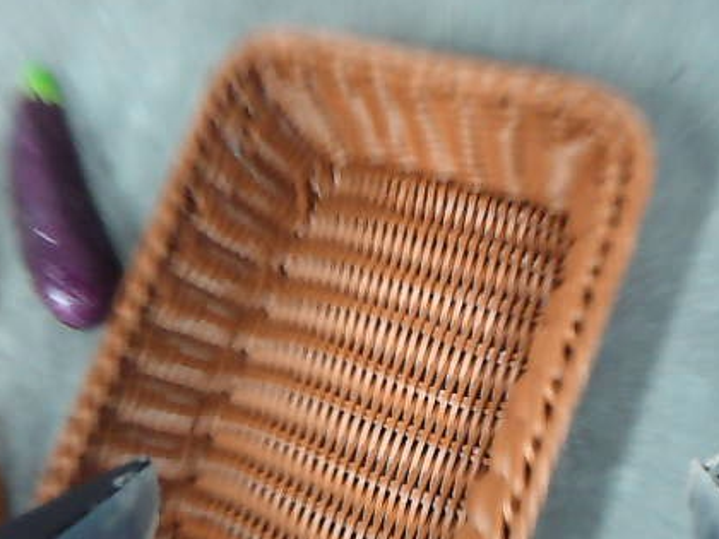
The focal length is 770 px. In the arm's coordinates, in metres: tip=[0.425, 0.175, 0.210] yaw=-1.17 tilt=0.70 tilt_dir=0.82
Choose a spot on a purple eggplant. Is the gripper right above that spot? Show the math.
Purple eggplant: at (71, 257)
Spot straight below the gripper: (583, 511)
Error right in the picture ≈ -0.226 m
Error up in the picture ≈ 0.112 m
Picture right, in the arm's axes = (cos(yaw), sin(yaw)) = (cos(-1.17), sin(-1.17)) = (0.390, -0.921)
Picture up, in the arm's axes = (-sin(yaw), cos(yaw)) = (0.921, 0.390)
Move = error right × picture right + error up × picture up = -0.226 × (0.390, -0.921) + 0.112 × (0.921, 0.390) = (0.015, 0.252) m
Goal = tip + move = (0.425, 0.175) + (0.015, 0.252) = (0.440, 0.427) m
Distance to move = √(0.015² + 0.252²) = 0.252 m
Lined up (within 0.02 m)? 0.252 ≥ 0.02, so no
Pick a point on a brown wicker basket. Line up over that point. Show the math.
Brown wicker basket: at (370, 286)
Spot straight below the gripper: (583, 511)
Error right in the picture ≈ -0.084 m
Error up in the picture ≈ 0.093 m
Picture right, in the arm's axes = (cos(yaw), sin(yaw)) = (cos(-1.17), sin(-1.17)) = (0.390, -0.921)
Picture up, in the arm's axes = (-sin(yaw), cos(yaw)) = (0.921, 0.390)
Move = error right × picture right + error up × picture up = -0.084 × (0.390, -0.921) + 0.093 × (0.921, 0.390) = (0.053, 0.114) m
Goal = tip + move = (0.425, 0.175) + (0.053, 0.114) = (0.478, 0.289) m
Distance to move = √(0.053² + 0.114²) = 0.126 m
Lined up before moving (within 0.02 m)? 0.126 ≥ 0.02, so no
